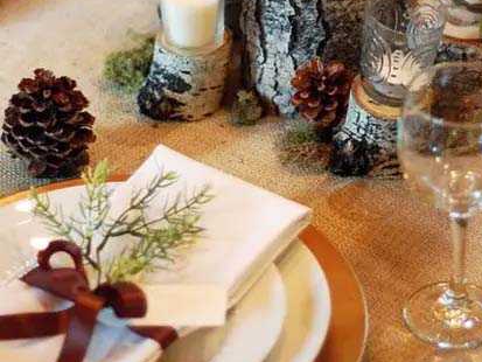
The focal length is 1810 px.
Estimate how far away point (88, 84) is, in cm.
144.5
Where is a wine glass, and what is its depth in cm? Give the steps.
Pixel: (461, 183)
Opposite edges: (452, 347), (468, 62)
Size in the image = sqrt((468 - 452)^2 + (347 - 62)^2) = 285 px
Physical size: about 18.2 cm
Distance from the camera = focal length * physical size / size in the image = 1810 * 18.2 / 285 = 115.6 cm
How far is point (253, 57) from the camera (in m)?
1.42
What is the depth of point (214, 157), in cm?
136.3
